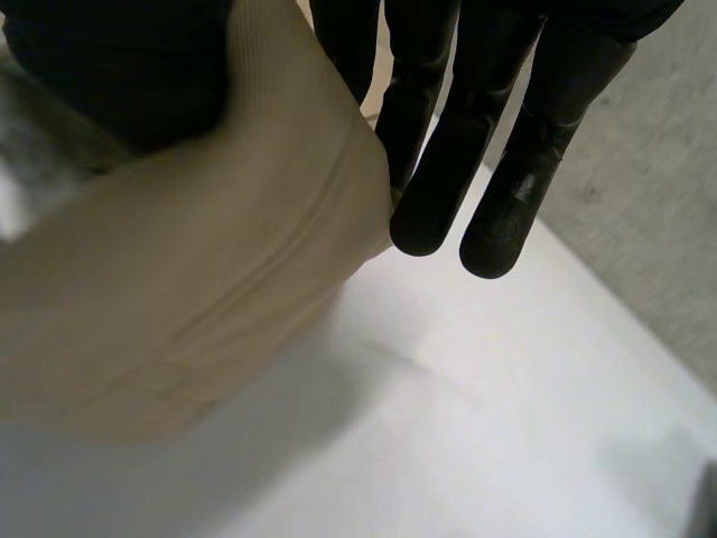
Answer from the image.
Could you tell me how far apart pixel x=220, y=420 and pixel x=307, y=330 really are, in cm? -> 6.1 cm
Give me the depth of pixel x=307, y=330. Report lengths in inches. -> 8.0 in
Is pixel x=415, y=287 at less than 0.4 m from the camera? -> yes
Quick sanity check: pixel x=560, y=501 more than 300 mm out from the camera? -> no
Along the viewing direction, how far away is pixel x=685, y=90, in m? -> 0.537 m
